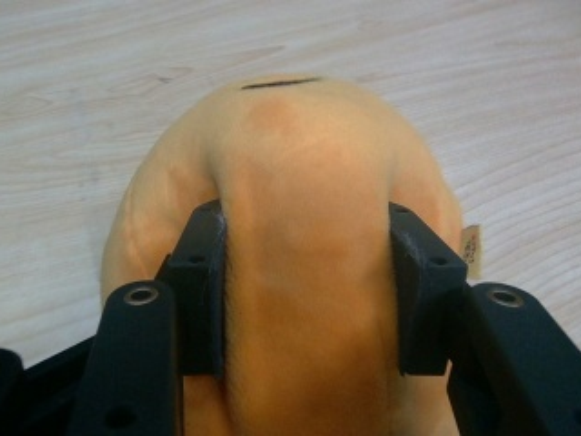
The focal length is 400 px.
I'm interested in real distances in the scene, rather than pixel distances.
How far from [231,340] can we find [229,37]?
280 millimetres

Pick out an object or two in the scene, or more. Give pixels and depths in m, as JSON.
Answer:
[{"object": "soft orange plush toy", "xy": [304, 237], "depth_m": 0.091}]

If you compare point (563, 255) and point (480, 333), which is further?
point (563, 255)

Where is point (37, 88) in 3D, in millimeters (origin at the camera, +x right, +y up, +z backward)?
(-184, 94, -272)

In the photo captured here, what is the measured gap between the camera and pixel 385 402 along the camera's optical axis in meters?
0.089

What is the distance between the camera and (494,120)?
0.267 m

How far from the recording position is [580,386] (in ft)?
0.179

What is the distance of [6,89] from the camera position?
27.0cm

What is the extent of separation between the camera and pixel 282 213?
0.304 feet

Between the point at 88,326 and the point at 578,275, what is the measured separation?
24.7 cm

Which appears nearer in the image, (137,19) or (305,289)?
(305,289)

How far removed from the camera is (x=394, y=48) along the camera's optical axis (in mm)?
303

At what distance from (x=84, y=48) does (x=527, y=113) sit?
0.325 metres

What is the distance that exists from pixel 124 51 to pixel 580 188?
0.321 metres

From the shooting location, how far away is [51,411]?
0.198ft

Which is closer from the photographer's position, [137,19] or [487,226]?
[487,226]

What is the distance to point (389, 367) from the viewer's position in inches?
3.53

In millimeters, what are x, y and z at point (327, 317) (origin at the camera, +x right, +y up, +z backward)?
(8, -22, -88)
